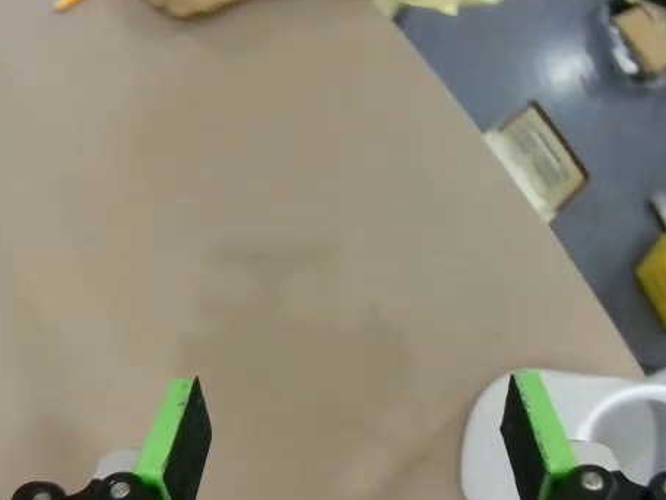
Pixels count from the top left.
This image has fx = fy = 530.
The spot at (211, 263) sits 37.1 centimeters from the camera.
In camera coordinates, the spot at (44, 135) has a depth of 35.6 centimeters.
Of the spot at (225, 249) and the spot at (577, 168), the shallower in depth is the spot at (225, 249).
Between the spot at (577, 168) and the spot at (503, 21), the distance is 57.3 centimeters.
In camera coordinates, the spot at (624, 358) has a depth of 42.8 centimeters.
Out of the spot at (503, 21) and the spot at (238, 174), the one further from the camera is the spot at (503, 21).
